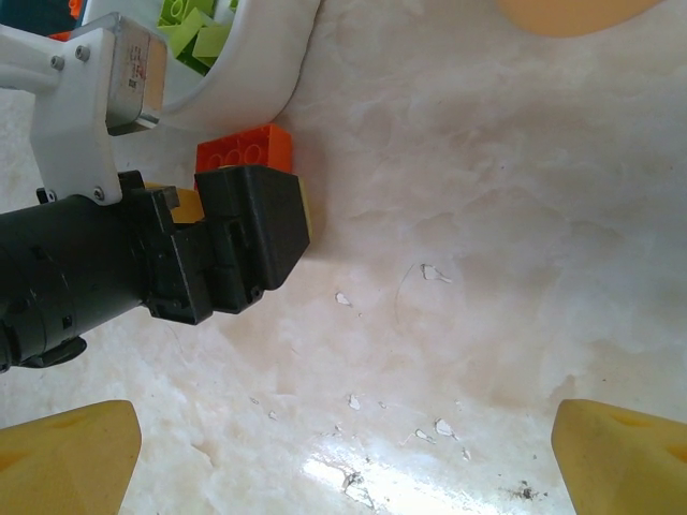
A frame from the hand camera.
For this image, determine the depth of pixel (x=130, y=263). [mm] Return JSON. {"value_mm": 173}
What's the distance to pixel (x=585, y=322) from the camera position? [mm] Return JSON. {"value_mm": 170}
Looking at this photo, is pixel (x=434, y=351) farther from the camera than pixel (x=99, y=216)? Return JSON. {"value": true}
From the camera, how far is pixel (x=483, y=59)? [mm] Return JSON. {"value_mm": 206}
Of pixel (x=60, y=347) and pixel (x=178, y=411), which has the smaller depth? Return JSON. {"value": "pixel (x=60, y=347)"}
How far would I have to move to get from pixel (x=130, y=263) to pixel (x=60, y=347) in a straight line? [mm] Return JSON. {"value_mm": 41}
